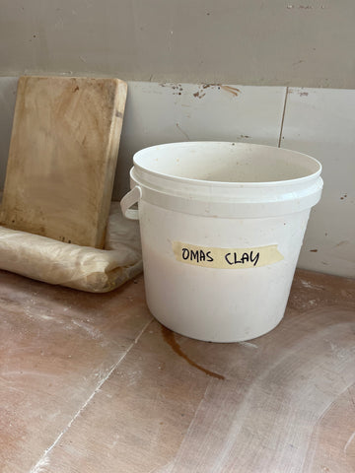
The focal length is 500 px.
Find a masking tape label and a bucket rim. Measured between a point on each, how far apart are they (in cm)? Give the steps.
Masking tape label: pixel (226, 256), depth ≈ 59.2 cm
Bucket rim: pixel (227, 182), depth ≈ 55.9 cm
Difference across the image ≈ 8.4 cm
Depth difference = 59.2 − 55.9 = 3.3 cm
Total distance = √(difference across the image² + depth difference²) = √(8.4² + 3.3²) = 9.0 cm
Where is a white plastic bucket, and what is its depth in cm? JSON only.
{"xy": [220, 233], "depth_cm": 58.3}
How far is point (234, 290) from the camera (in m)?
0.617
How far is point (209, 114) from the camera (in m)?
0.787
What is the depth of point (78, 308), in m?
0.715
